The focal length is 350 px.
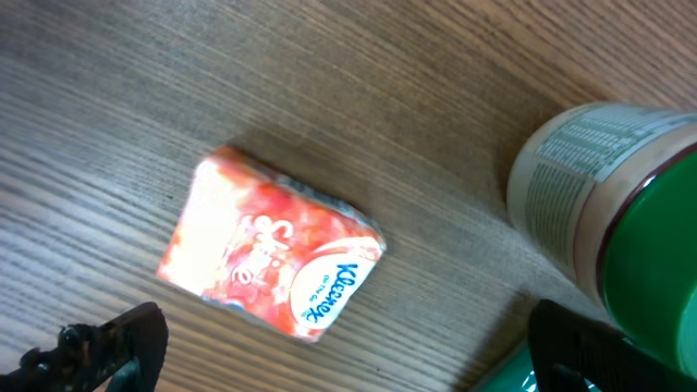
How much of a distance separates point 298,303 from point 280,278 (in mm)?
13

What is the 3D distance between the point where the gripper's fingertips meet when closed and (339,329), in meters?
0.090

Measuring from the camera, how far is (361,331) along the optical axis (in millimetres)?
180

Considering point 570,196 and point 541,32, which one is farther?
point 541,32

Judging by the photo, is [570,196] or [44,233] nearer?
[570,196]

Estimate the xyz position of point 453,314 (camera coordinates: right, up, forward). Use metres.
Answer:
(0.053, -0.060, 0.178)

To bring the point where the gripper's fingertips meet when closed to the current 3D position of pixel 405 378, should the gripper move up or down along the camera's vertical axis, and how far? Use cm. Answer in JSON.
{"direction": "down", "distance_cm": 6.6}

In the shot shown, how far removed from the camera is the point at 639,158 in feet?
0.308

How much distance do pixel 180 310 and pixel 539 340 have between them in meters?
0.155

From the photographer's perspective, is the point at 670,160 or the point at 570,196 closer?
the point at 670,160

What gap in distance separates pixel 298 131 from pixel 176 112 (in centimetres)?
4.8

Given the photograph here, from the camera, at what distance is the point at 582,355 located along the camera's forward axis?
0.237 ft

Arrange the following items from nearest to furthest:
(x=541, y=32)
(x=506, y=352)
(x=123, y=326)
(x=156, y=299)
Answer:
(x=123, y=326) < (x=541, y=32) < (x=156, y=299) < (x=506, y=352)

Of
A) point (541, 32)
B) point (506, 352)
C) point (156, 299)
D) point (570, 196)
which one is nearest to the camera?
point (570, 196)

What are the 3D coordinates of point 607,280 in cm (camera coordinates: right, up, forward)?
(7.2, -2.3, 9.7)

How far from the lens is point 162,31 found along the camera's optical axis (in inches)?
5.04

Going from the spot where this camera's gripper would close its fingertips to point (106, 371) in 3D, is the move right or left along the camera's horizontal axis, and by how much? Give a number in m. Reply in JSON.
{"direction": "left", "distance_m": 0.048}

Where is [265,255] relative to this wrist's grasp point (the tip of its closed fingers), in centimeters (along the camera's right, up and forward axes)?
(-2.9, 1.3, 3.2)

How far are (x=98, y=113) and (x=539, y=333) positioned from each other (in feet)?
0.550

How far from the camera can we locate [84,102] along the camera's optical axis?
5.33 inches

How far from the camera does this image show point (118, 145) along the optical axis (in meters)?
0.142

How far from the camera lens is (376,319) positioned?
0.177 m

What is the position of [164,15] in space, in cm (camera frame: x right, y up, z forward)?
(-6.7, 6.5, 12.6)

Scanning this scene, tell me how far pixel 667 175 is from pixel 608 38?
7.8cm

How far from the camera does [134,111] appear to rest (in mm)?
137

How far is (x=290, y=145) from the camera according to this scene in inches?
5.70

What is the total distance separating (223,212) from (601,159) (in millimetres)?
120
